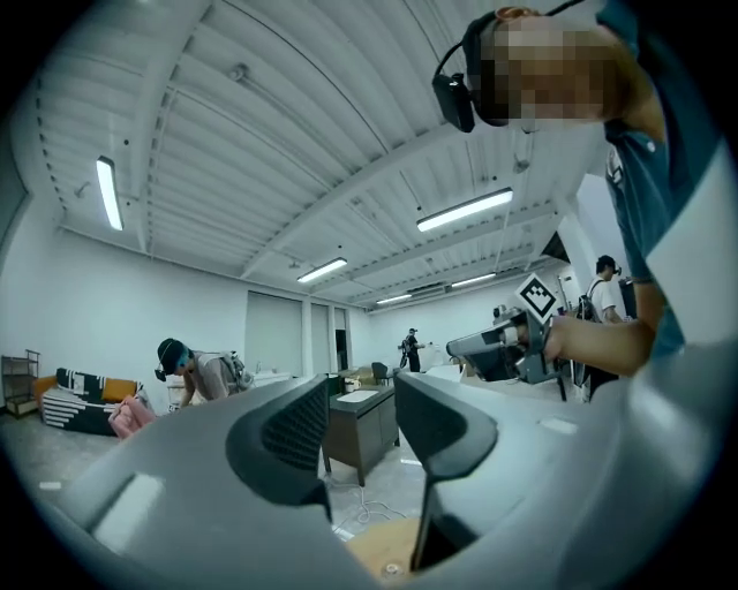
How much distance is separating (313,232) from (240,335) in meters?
2.542

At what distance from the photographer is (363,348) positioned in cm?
529.1

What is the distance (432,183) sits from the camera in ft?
5.794

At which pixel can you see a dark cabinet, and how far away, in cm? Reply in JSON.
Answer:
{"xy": [361, 421], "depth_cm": 124.7}

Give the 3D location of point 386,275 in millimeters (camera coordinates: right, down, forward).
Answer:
(516, -447, 4379)

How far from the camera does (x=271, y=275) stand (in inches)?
144.61

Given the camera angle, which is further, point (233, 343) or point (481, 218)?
point (233, 343)

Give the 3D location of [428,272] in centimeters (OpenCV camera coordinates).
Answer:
(164.7, -56.1, 446.4)

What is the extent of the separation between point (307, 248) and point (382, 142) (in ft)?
6.677

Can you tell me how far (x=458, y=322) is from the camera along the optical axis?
4819 mm

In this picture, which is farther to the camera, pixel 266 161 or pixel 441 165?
pixel 441 165

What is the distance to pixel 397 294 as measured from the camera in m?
5.094

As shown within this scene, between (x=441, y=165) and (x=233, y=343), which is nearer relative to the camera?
(x=441, y=165)

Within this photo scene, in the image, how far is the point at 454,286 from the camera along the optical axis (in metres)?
4.722

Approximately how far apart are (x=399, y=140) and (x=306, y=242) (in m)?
1.998

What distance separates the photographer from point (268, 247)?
2.445 meters

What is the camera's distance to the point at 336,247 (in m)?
2.922

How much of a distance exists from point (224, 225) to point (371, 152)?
84.61 inches
